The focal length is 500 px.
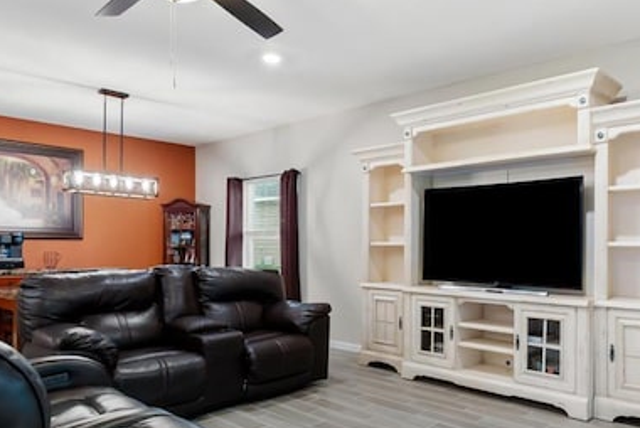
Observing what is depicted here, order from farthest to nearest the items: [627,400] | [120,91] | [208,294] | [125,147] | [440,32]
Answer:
[125,147]
[120,91]
[208,294]
[440,32]
[627,400]

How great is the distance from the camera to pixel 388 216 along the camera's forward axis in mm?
5241

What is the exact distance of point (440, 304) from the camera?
414cm

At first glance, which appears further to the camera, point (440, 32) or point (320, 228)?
point (320, 228)

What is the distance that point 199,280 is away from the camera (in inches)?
173

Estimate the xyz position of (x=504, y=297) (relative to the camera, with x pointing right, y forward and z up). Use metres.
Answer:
(1.44, 3.70, -0.65)

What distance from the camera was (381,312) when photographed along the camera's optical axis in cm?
480

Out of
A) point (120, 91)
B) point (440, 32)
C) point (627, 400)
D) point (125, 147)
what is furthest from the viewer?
point (125, 147)

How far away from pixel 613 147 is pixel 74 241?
21.1 ft

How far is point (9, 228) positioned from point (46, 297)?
3344 mm

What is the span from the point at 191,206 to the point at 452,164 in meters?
4.65

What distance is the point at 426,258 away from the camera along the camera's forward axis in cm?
448

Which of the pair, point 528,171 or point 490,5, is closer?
point 490,5

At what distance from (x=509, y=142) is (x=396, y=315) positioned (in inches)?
74.3

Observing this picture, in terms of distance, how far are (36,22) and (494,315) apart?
13.5 feet

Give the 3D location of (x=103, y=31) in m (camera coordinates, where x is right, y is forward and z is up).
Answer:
(-1.53, 4.01, 1.32)

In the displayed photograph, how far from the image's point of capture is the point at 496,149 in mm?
4277

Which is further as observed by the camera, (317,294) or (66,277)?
(317,294)

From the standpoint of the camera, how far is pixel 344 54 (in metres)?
4.17

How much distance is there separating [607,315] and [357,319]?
289 cm

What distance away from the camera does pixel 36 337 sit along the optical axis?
3.57 meters

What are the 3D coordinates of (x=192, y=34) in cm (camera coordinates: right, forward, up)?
(-90, 397, 132)

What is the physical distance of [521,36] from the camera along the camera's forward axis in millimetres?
3589
